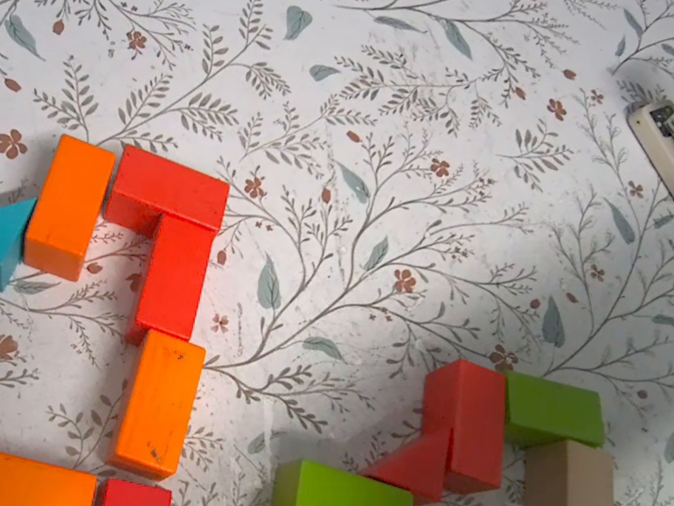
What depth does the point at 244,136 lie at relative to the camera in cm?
37.8

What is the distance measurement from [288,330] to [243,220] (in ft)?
0.220

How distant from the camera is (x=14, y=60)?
32.0 cm

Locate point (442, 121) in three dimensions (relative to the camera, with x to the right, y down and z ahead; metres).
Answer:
(0.063, -0.080, 0.465)

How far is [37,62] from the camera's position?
0.327m

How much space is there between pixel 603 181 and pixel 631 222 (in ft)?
0.109

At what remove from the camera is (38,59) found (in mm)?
329

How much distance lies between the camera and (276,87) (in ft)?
1.333

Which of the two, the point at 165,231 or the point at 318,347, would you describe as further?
the point at 318,347

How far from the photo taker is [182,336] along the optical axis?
272mm

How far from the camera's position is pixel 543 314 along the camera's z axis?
0.432m

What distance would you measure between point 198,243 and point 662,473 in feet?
1.055

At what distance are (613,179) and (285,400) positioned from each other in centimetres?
31.8

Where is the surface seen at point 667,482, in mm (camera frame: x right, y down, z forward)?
(194, 137, 424)

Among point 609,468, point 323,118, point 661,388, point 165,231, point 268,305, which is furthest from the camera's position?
point 661,388

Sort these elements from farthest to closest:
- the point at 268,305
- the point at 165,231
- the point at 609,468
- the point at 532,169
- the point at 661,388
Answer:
the point at 532,169 > the point at 661,388 > the point at 609,468 > the point at 268,305 > the point at 165,231

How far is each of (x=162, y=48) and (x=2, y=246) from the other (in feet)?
0.581

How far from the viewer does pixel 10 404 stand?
241 mm

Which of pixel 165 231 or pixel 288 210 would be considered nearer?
pixel 165 231

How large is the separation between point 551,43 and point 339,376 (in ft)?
1.108

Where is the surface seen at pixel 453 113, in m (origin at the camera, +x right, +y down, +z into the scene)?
(0.071, -0.086, 0.473)

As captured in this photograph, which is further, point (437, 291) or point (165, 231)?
point (437, 291)

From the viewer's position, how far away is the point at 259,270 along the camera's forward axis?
34.3 cm
